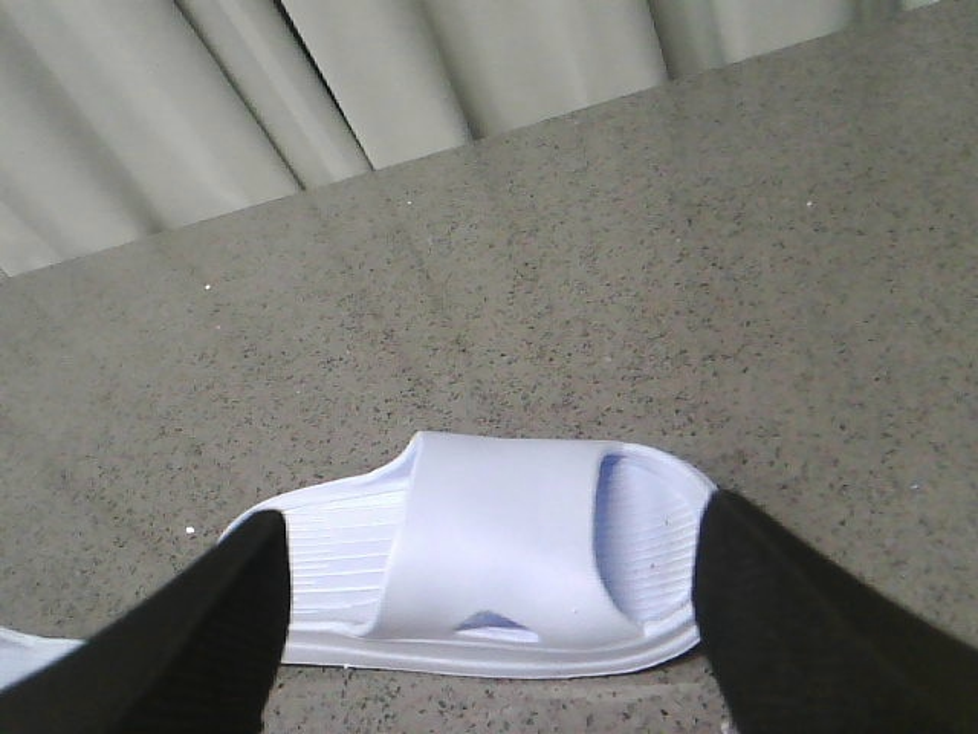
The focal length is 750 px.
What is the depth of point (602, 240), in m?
0.47
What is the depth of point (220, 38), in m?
0.61
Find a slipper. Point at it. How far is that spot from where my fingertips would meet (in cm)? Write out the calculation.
Where the fingertips would meet: pixel (499, 554), depth ~ 11.7 cm
Slipper: pixel (480, 557), depth ~ 27.3 cm
Forward = object depth - fingertip depth = 27.3 - 11.7 = 15.6 cm
Right of the fingertips ~ -0.6 cm
Down from the fingertips ~ 4.3 cm
Distance = sqrt(forward**2 + right**2 + down**2) = sqrt(15.6**2 + (-0.6)**2 + 4.3**2) = 16.2 cm
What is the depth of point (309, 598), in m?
0.33
